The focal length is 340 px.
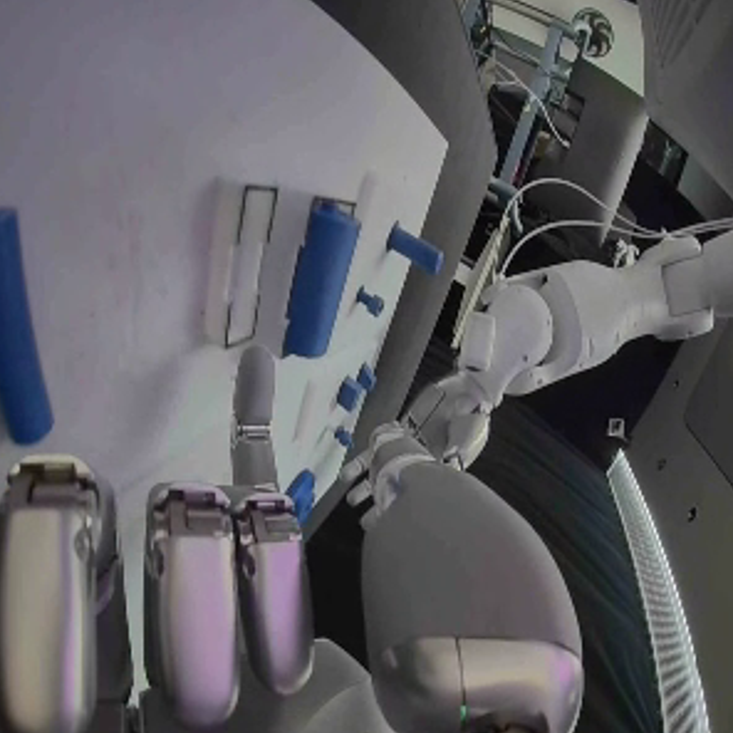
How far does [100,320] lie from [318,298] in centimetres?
9.5

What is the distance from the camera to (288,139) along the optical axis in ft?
0.44

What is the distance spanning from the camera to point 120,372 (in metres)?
0.10

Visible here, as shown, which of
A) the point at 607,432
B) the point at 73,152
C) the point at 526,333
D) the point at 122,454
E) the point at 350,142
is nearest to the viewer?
the point at 73,152

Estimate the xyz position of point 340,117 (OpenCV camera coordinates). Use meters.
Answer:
(-0.010, -0.103, 0.158)

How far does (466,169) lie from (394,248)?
0.863ft

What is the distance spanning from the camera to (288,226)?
5.33 inches

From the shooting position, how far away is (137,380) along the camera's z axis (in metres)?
0.11

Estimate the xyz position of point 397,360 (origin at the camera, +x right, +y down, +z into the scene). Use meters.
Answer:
(0.049, -0.008, 0.537)

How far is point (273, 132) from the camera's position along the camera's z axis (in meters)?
0.12

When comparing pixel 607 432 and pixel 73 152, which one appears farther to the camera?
pixel 607 432

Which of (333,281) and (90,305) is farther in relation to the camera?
(333,281)

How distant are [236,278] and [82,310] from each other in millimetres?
59

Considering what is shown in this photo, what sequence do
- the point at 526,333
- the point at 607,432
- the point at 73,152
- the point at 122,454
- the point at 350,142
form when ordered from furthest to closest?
the point at 607,432 → the point at 526,333 → the point at 350,142 → the point at 122,454 → the point at 73,152

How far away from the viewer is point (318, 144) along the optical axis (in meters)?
0.15

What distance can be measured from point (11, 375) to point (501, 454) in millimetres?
2227

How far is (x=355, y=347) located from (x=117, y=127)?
0.24 m

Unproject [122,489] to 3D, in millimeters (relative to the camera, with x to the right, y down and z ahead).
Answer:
(-103, 38, 111)

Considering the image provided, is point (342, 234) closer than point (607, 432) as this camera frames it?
Yes

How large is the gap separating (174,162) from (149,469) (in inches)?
4.09

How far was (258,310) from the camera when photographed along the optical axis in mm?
141

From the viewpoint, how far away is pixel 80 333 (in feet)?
0.26

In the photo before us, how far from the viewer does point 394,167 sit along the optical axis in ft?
0.76
